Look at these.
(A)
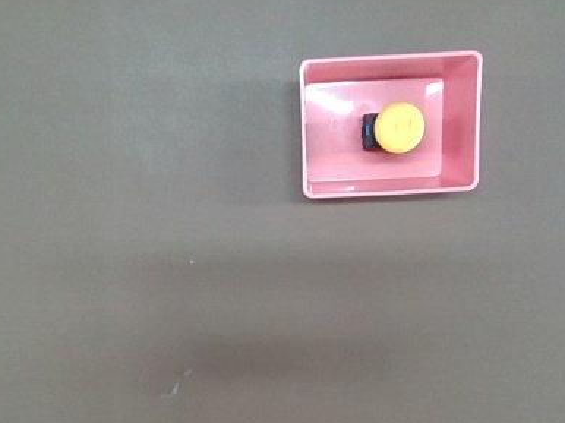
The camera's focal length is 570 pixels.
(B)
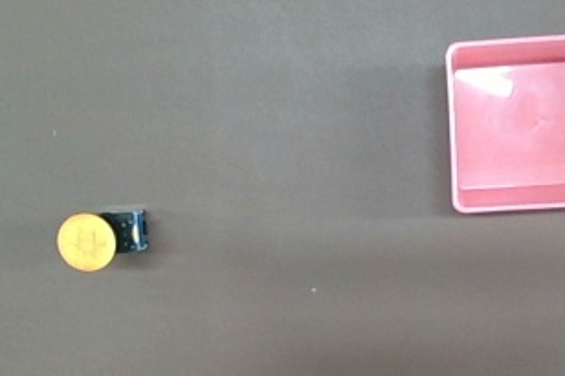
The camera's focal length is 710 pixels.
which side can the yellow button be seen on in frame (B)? left
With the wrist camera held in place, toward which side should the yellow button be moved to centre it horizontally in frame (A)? left
